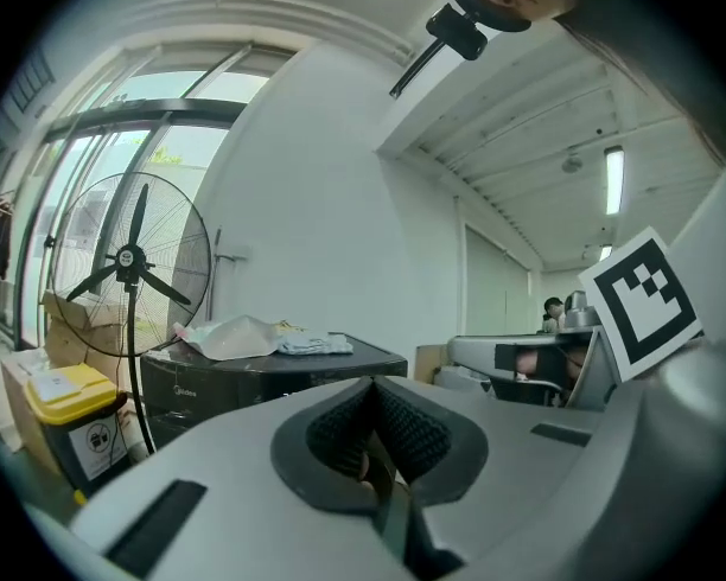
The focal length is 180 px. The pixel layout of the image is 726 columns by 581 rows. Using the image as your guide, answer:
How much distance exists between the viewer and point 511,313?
320.5 cm

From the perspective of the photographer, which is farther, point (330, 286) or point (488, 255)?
point (488, 255)

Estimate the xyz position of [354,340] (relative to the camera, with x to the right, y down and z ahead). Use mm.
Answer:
(-35, 195, 674)

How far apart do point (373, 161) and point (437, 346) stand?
69.58 inches

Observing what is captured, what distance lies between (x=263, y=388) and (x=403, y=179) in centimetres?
183.3

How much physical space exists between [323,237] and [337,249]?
0.398 feet

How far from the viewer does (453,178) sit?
1.795 meters

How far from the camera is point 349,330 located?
3.900 ft

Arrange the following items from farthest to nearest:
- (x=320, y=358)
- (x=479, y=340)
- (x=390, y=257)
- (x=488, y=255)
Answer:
(x=488, y=255)
(x=390, y=257)
(x=320, y=358)
(x=479, y=340)

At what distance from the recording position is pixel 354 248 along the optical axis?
1232mm

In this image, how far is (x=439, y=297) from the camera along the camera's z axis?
1.674 m

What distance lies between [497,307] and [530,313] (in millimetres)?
2846

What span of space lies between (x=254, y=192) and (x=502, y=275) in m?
3.933

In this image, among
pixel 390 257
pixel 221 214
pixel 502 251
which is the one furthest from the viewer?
pixel 502 251

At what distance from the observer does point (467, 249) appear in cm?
226.2

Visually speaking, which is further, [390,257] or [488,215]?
[488,215]

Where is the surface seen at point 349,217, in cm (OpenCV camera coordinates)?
(-9.8, -52.0, 122.3)

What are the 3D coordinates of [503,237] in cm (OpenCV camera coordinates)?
(263.9, -100.9, 278.3)

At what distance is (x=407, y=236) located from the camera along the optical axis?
149.2 centimetres

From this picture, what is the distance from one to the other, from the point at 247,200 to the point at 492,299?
3.456 metres

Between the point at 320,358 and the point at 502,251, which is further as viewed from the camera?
the point at 502,251

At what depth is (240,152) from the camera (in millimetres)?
861

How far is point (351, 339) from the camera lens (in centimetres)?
68.6
